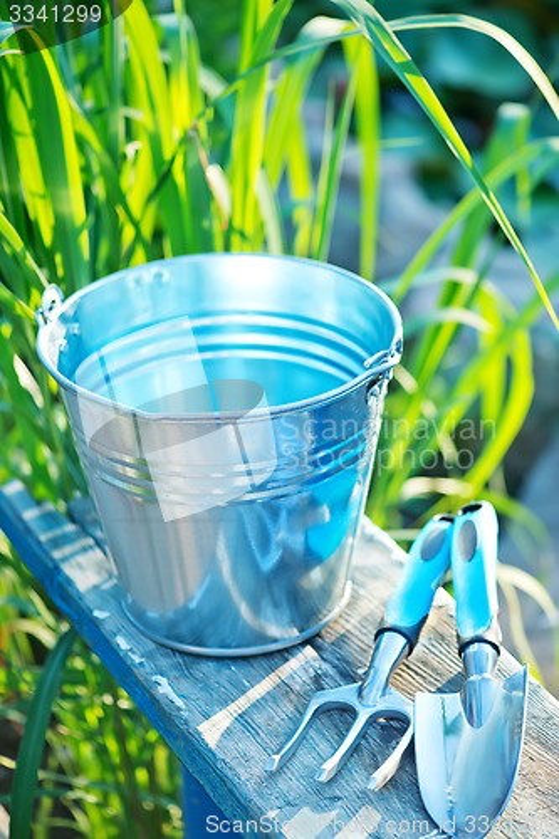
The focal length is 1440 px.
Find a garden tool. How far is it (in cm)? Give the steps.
Location: (383, 660)
Opposite edges: (323, 781), (450, 515)
Size in pixels = √((450 − 323)² + (781 − 515)²) = 295 px
Real size ≈ 20.9 cm
Distance from the camera = focal length × real size / size in pixels = 1440 × 20.9 / 295 = 102.0 cm
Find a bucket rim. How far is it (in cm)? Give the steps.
Location: (230, 416)
Opposite edges: (36, 346), (402, 343)
Size in pixels = √((402 − 36)² + (346 − 343)²) = 366 px
Real size ≈ 24.9 cm
Distance from the camera = focal length × real size / size in pixels = 1440 × 24.9 / 366 = 98.0 cm
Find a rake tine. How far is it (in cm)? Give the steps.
Location: (294, 737)
Opposite edges: (271, 771), (318, 695)
Size in pixels = √((318 − 271)² + (771 − 695)²) = 89 px
Real size ≈ 6.0 cm
Distance from the camera = focal length × real size / size in pixels = 1440 × 6.0 / 89 = 97.1 cm
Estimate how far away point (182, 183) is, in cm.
117.9
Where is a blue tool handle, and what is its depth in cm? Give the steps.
Location: (475, 574)
Opposite edges: (474, 502), (475, 641)
Size in pixels = √((475 − 474)² + (641 − 502)²) = 139 px
Real size ≈ 9.8 cm
Distance from the camera = focal length × real size / size in pixels = 1440 × 9.8 / 139 = 101.5 cm
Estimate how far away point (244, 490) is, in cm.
96.5
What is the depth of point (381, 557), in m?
1.17
